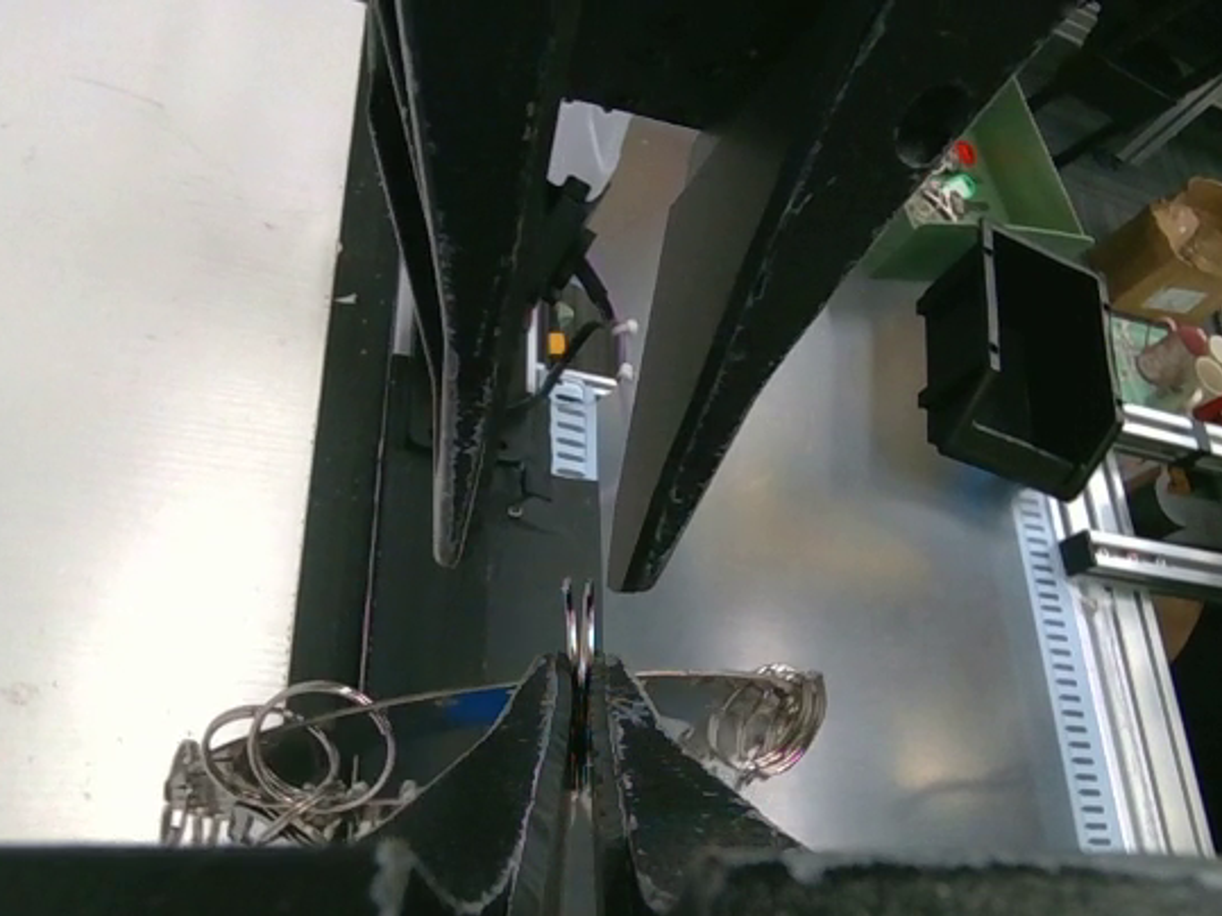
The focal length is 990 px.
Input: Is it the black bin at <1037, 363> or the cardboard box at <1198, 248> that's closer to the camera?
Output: the black bin
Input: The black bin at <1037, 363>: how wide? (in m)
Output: 0.15 m
